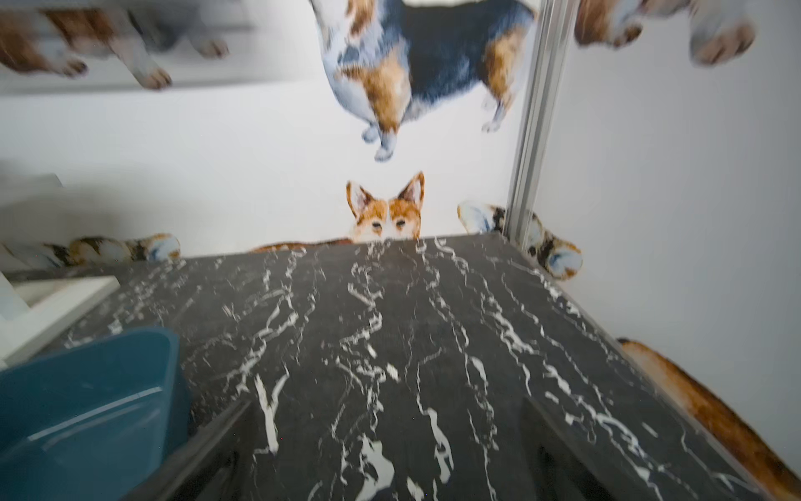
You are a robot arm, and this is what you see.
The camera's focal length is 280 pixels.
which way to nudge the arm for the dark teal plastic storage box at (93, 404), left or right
left
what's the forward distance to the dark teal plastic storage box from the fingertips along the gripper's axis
Estimated 10.7 cm.
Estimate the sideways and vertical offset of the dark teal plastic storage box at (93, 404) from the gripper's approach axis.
The gripper should go 27.2 cm to the left and 14.1 cm down.
